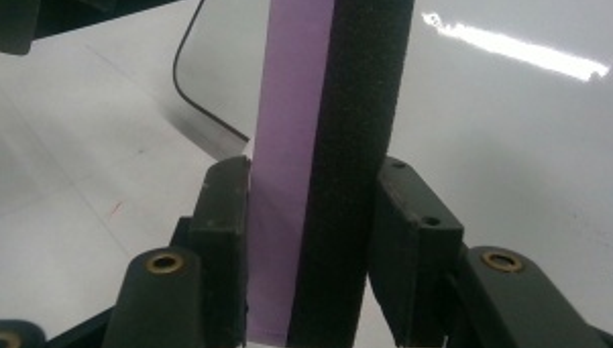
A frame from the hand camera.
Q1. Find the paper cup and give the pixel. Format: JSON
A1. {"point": null}

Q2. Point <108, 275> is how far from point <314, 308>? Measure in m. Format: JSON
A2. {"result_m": 0.167}

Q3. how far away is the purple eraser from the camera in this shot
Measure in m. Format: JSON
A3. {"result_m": 0.081}

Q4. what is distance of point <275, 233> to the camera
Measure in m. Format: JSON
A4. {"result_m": 0.085}

